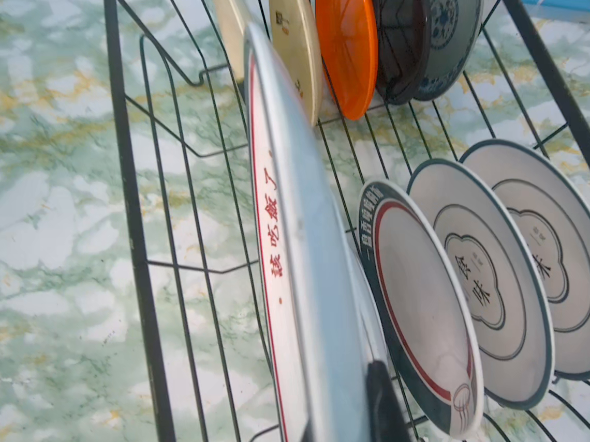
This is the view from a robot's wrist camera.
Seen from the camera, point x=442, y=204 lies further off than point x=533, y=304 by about 6.3 centimetres.
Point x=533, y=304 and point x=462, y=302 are 5.2 centimetres apart.
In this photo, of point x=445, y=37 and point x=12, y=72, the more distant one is point x=12, y=72.
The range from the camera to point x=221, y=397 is 34.8 centimetres.
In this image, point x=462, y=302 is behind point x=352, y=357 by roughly 11.0 centimetres.
